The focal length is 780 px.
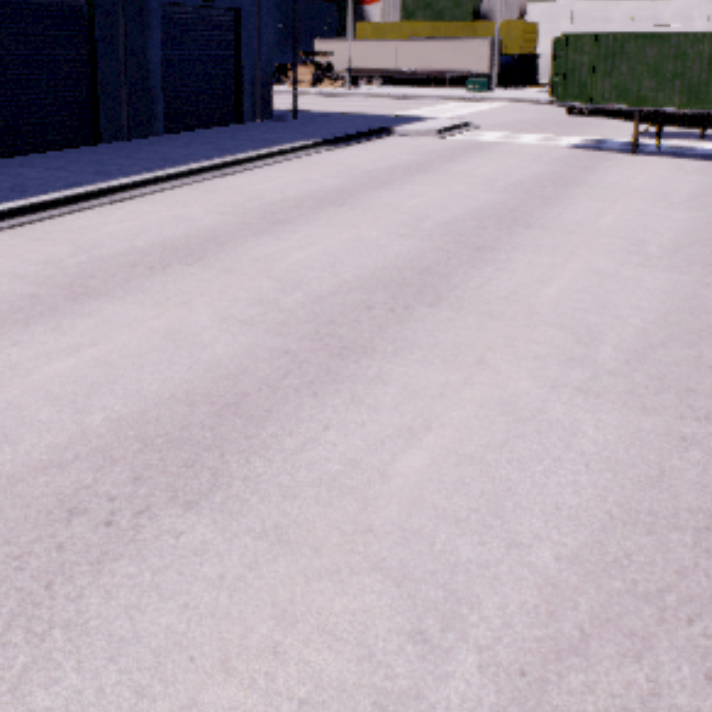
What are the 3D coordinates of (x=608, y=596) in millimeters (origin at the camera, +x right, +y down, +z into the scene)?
(1437, 1317, 5068)

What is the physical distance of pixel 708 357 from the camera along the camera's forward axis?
8.61 meters

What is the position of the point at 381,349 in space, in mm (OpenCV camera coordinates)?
(242, -141, 8474)

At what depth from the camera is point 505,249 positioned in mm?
12571

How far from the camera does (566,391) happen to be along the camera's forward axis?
769 cm

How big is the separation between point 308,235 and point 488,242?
301 centimetres

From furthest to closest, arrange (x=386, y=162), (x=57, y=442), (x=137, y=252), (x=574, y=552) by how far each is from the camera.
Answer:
1. (x=386, y=162)
2. (x=137, y=252)
3. (x=57, y=442)
4. (x=574, y=552)

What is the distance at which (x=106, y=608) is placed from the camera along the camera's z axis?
4.71m

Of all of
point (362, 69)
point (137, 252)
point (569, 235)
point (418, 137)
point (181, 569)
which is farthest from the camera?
point (362, 69)

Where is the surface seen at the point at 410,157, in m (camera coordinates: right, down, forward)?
(1.59, -5.98, 22.55)

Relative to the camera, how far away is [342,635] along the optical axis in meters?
4.64

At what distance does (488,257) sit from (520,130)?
792 inches

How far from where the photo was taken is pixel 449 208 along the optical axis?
15.6m

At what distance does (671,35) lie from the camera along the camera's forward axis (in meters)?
21.6

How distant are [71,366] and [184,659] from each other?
414 centimetres

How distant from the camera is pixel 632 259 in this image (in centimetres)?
1221

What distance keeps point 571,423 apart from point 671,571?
194 cm

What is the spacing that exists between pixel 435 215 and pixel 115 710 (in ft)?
39.3

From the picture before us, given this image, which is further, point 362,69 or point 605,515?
point 362,69

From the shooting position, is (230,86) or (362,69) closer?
(230,86)

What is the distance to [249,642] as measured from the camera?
455 cm

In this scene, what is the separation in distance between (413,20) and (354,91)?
1656 cm

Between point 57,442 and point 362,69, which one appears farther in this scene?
point 362,69
